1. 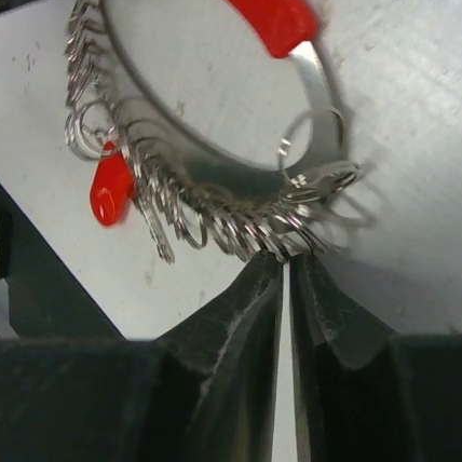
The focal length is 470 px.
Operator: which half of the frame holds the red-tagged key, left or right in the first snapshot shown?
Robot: left
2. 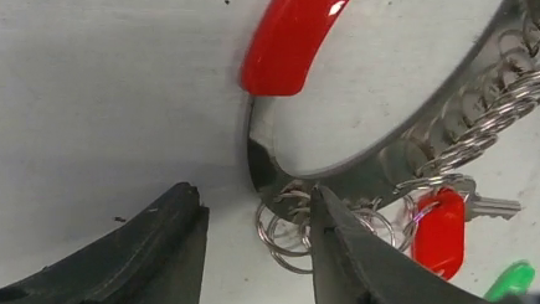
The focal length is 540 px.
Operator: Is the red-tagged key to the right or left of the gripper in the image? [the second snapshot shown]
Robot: right
